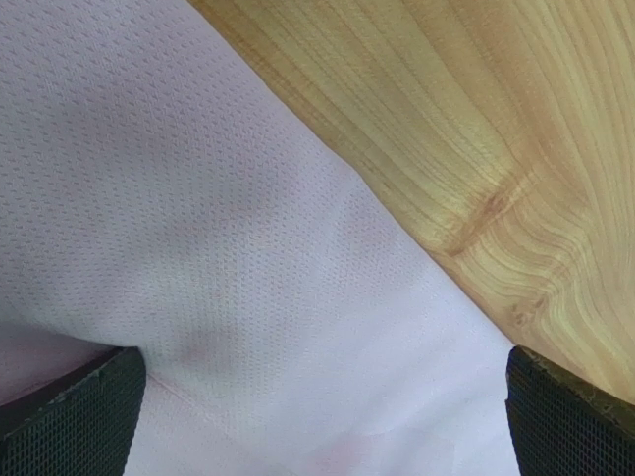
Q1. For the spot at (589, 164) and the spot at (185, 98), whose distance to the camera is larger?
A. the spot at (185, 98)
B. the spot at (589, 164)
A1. B

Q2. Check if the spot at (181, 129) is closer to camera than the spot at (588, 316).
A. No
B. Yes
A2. B

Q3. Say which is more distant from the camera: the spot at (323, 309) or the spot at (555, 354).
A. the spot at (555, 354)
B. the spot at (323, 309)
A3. A

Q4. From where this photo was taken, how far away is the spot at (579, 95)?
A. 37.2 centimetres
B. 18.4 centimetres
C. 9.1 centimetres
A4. B

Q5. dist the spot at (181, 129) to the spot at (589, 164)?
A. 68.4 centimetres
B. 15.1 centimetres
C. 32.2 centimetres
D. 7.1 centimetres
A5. B

